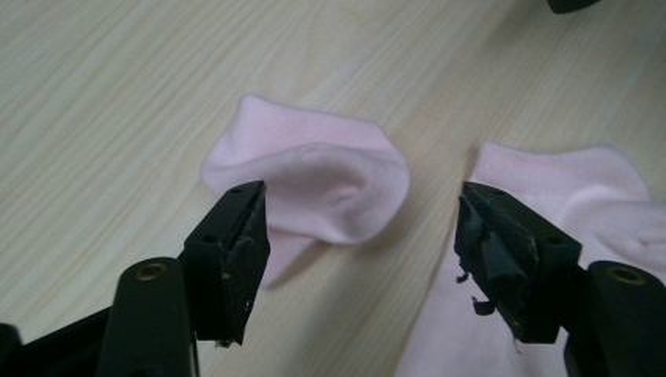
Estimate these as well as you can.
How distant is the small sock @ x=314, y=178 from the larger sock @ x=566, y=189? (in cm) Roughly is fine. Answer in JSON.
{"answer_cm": 11}
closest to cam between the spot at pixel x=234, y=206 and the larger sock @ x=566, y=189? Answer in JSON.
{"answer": "spot at pixel x=234, y=206"}
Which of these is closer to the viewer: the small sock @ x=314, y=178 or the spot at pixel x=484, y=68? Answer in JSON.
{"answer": "small sock @ x=314, y=178"}
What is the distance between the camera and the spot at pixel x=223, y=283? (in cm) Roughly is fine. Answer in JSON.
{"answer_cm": 7}
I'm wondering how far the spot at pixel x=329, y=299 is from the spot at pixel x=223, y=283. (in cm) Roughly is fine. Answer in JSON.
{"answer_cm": 9}
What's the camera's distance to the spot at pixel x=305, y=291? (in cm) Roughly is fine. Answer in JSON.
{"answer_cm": 15}
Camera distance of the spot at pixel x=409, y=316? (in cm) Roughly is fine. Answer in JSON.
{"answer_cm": 14}
